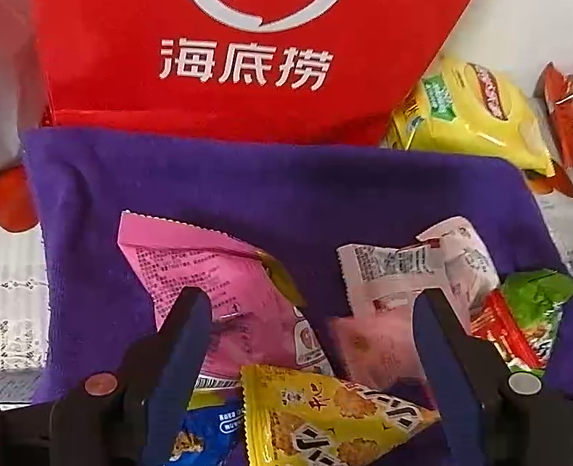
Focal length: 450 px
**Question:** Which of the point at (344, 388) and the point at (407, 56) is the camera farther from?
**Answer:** the point at (407, 56)

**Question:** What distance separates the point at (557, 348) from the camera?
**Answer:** about 268 millimetres

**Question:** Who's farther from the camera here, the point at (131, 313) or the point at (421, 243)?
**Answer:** the point at (421, 243)

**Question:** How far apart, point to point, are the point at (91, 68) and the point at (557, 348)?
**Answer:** about 347 millimetres

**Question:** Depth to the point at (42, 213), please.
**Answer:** about 219 millimetres

